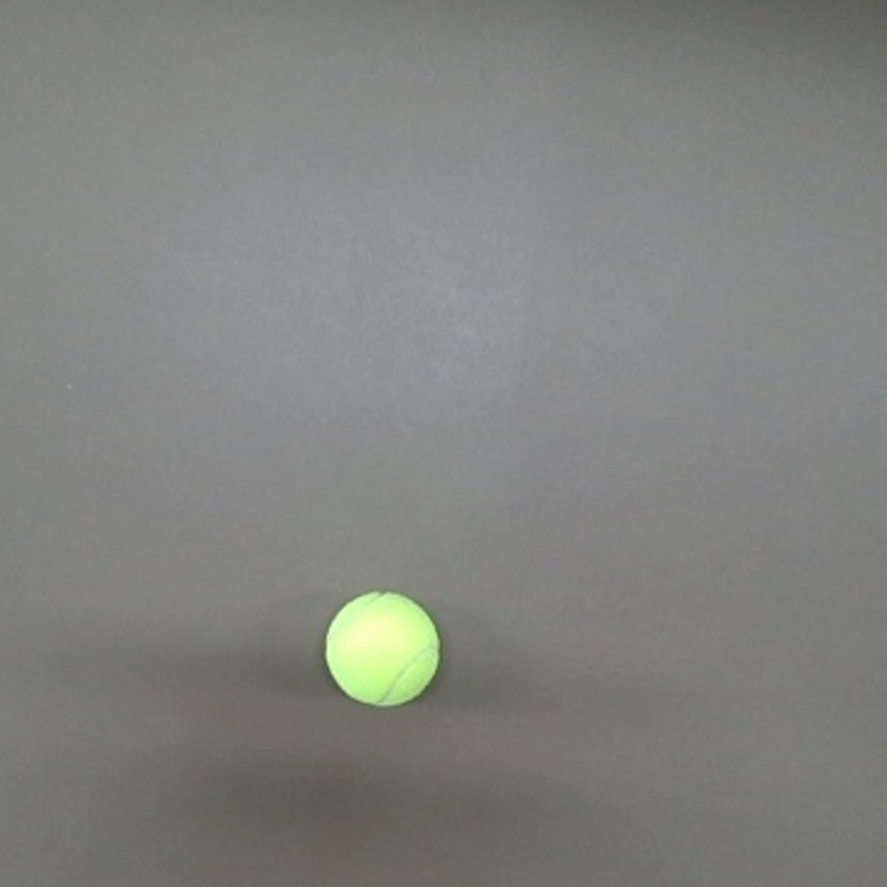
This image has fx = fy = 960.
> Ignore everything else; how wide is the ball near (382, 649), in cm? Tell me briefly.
The ball near (382, 649): about 6.6 cm.
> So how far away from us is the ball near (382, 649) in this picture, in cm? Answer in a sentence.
The depth is 53.5 cm.
